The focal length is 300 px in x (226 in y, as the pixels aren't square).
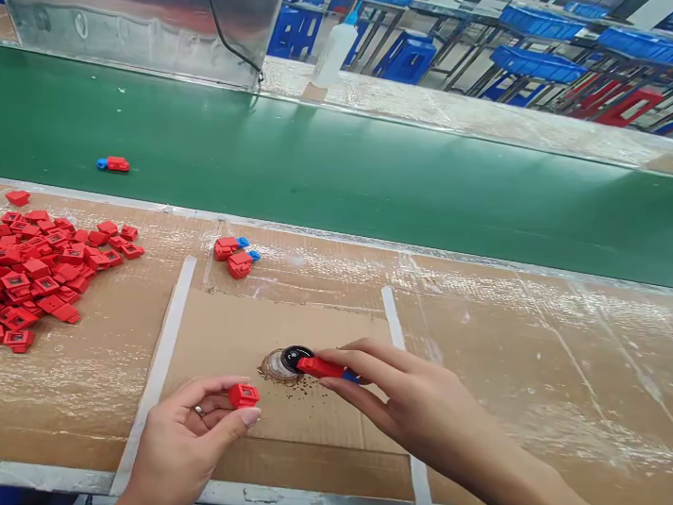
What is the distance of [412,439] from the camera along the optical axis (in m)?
0.216

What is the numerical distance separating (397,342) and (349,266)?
14.7 centimetres

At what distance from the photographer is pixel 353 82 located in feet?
3.781

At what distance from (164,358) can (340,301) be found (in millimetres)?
240

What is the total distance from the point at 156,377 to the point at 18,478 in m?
0.142

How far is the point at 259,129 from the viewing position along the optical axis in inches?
28.95

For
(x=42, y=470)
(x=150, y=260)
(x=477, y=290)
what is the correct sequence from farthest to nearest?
1. (x=477, y=290)
2. (x=150, y=260)
3. (x=42, y=470)

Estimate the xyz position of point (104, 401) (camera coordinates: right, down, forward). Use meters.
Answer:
(-0.194, 0.176, 0.199)

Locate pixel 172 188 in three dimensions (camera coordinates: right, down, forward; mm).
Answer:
(-251, -143, 450)

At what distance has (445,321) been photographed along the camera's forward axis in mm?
480

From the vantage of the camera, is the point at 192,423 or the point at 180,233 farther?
the point at 180,233

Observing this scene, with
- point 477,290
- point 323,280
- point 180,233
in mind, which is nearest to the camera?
point 180,233

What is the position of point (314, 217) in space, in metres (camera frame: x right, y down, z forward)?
(-0.037, -0.077, 0.541)

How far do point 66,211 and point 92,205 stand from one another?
36 mm

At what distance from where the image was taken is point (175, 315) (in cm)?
28.9

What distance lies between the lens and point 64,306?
0.728 feet

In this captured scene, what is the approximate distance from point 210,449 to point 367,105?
1.128m

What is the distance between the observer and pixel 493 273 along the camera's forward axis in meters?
0.620

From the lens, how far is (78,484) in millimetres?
154

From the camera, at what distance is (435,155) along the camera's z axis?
36.19 inches

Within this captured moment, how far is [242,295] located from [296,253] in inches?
5.08

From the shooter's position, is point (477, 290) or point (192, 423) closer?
point (192, 423)
